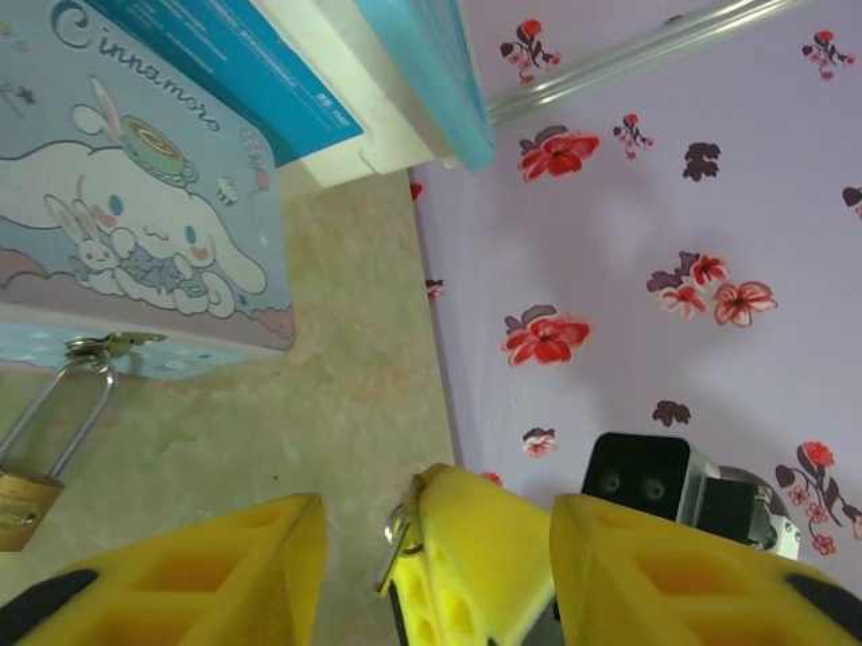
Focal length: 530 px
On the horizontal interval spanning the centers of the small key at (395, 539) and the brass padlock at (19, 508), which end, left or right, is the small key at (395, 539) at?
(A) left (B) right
(B) right
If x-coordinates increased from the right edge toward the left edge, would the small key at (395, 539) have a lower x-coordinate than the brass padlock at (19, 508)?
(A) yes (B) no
(A) yes
